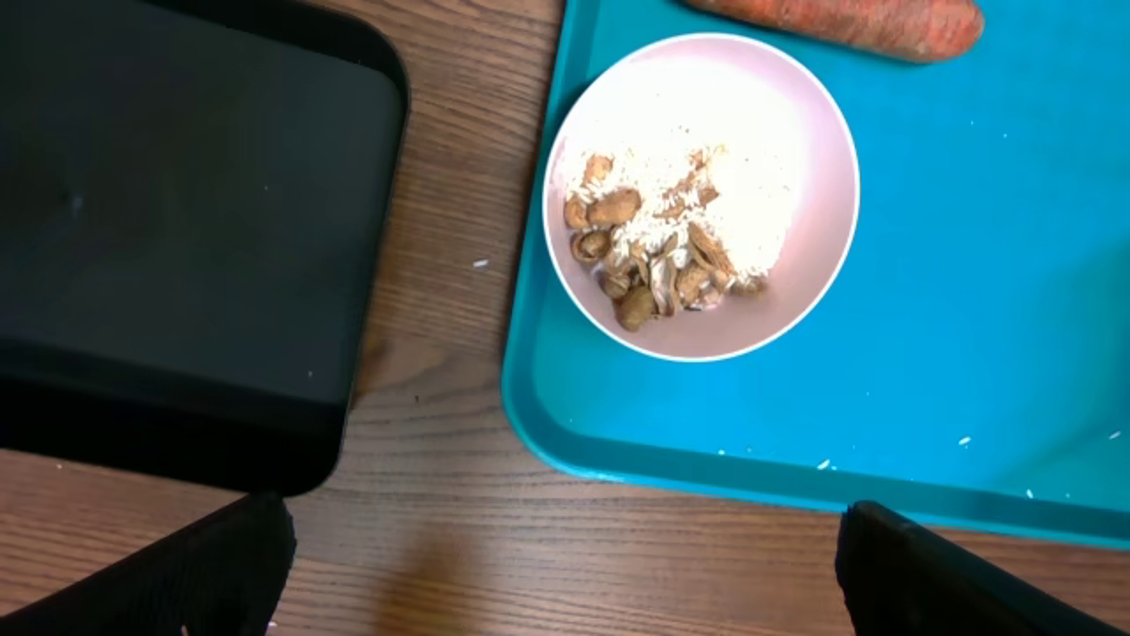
Determine whether the bowl is wider than 20 centimetres.
Options: Yes | No
No
How far into the scene is the bowl, counting from the camera?
Options: 21.3 centimetres | 10.9 centimetres
21.3 centimetres
